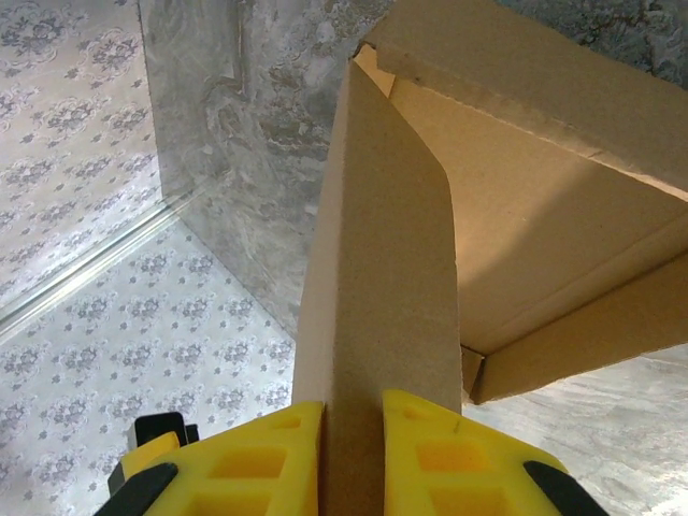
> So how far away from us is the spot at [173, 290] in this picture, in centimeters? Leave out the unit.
80.2
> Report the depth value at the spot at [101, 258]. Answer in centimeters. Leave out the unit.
76.0
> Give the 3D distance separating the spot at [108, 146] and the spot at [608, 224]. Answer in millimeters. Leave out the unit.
566
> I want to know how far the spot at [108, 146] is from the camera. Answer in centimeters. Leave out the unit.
54.0
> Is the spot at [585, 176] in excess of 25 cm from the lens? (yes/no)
No
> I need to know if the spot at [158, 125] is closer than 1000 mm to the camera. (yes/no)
Yes
